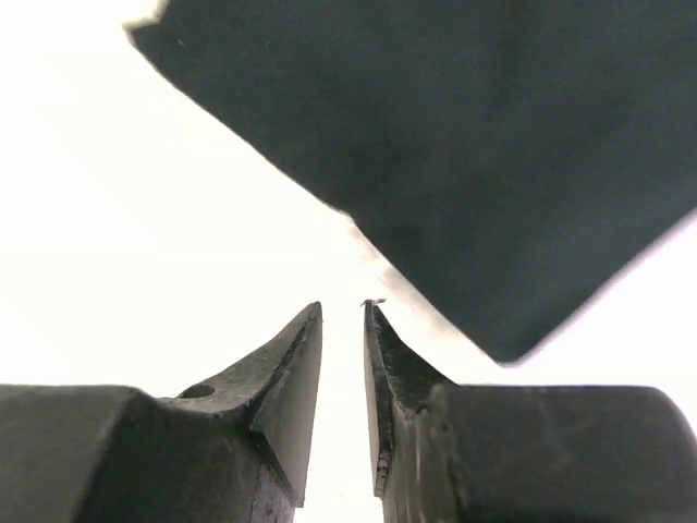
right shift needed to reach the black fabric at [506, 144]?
yes

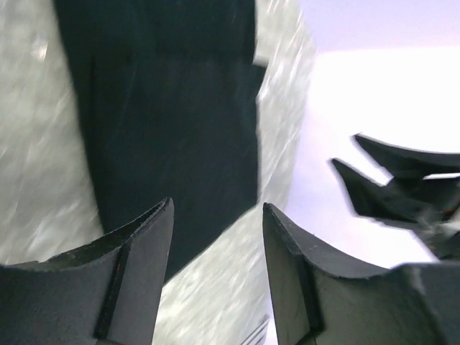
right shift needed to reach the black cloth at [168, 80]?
no

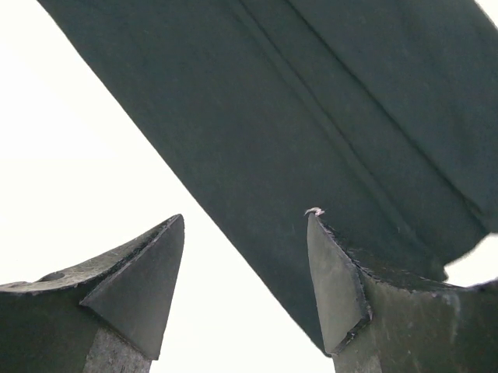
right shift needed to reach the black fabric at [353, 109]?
yes

